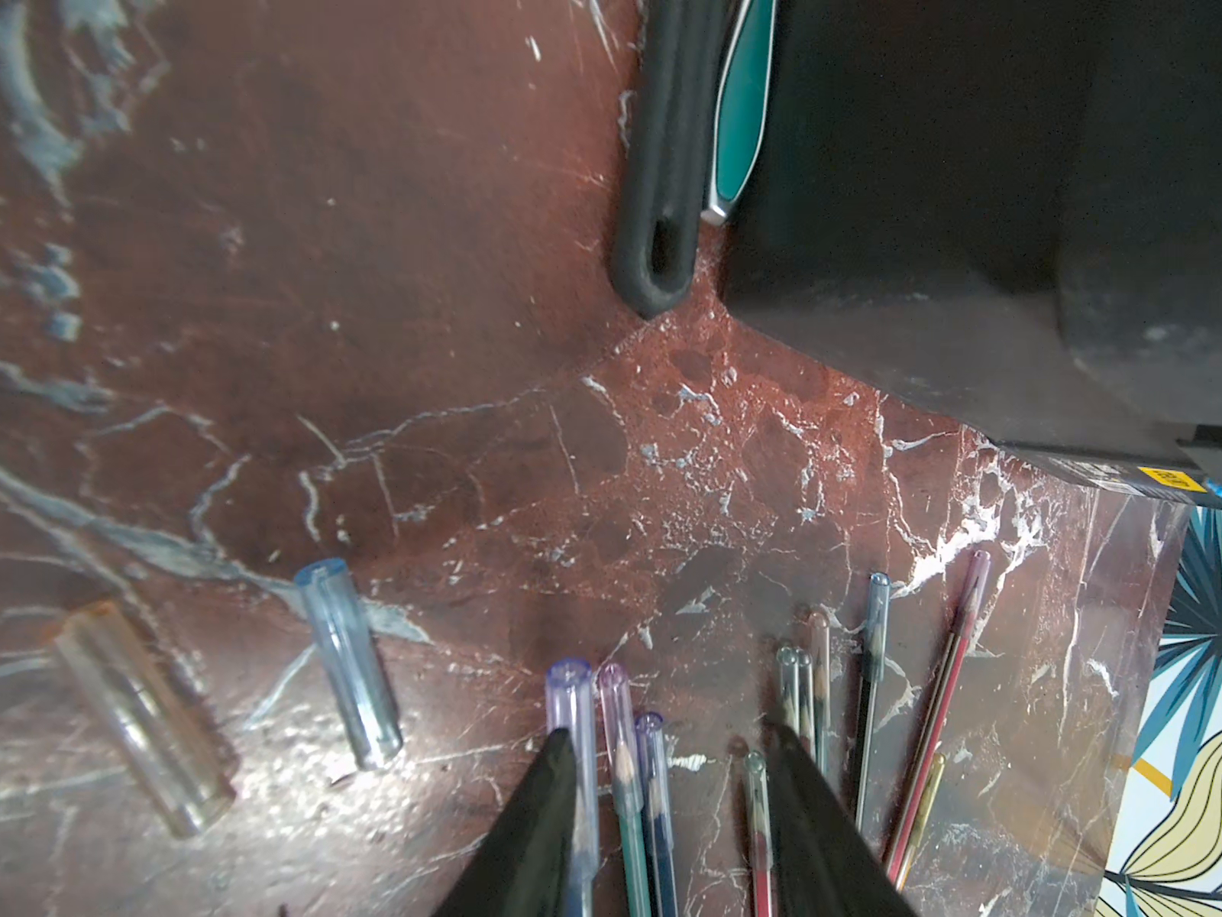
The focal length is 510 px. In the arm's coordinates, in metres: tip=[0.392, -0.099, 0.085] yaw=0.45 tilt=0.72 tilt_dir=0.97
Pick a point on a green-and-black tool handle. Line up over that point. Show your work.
Green-and-black tool handle: pixel (738, 103)
Where the gripper would land: (533, 619)
Error right in the image ≈ 0.063 m
Error up in the image ≈ 0.138 m
Image right, in the arm's axes = (cos(yaw), sin(yaw)) = (cos(0.45), sin(0.45)) = (0.900, 0.435)
Image up, in the arm's axes = (-sin(yaw), cos(yaw)) = (-0.435, 0.900)
Move = error right · image right + error up · image up = 0.063 · (0.900, 0.435) + 0.138 · (-0.435, 0.900) = (-0.003, 0.152) m
Goal = tip + move = (0.392, -0.099) + (-0.003, 0.152) = (0.389, 0.053) m
Length of the move = √((-0.003)² + 0.152²) = 0.152 m
Already lined up (within 0.02 m)? 0.152 ≥ 0.02, so no
